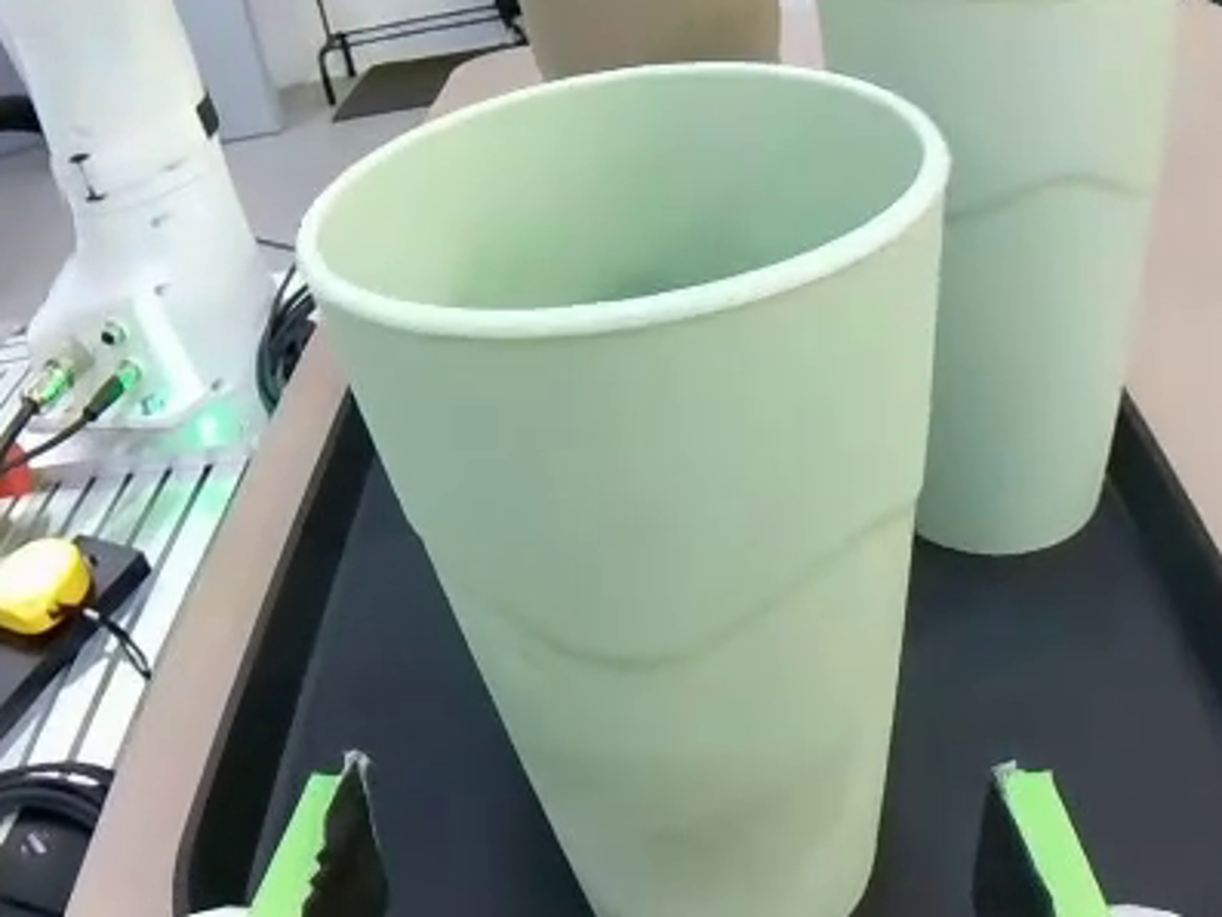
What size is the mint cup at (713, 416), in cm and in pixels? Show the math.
True span ~ 13.6 cm
Edges: (567, 81), (879, 797)
Apparent span = sqrt((879 - 567)**2 + (797 - 81)**2) = 781 px
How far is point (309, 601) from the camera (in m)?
0.317
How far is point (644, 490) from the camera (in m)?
0.125
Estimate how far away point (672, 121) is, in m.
0.175
